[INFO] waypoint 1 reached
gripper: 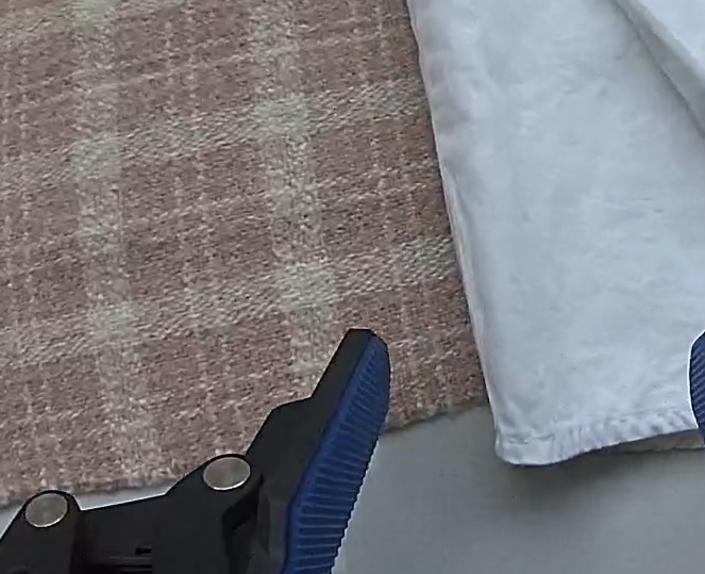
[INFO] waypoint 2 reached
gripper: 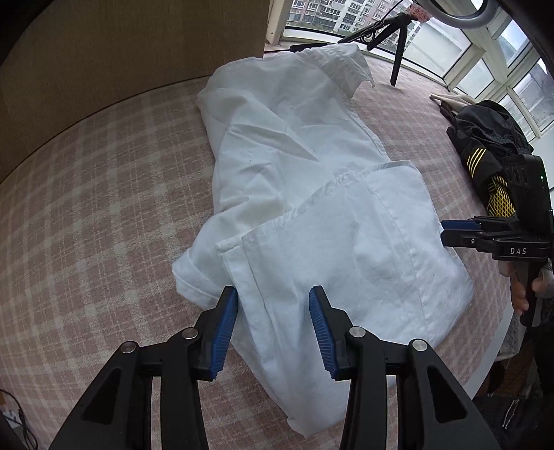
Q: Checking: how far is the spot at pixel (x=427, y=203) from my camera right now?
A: Around 19.5 cm.
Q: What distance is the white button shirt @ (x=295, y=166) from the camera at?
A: 17.4 cm, roughly.
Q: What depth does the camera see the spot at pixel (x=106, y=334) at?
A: Its depth is about 11.6 cm.
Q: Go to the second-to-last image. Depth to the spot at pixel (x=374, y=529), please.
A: Roughly 14.8 cm from the viewpoint.
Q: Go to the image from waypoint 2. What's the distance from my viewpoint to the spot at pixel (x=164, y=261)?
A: I'd estimate 15.3 cm.
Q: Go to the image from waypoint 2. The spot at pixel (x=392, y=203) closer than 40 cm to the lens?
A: Yep.
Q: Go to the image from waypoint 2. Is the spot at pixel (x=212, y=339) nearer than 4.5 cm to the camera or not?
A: Nope.
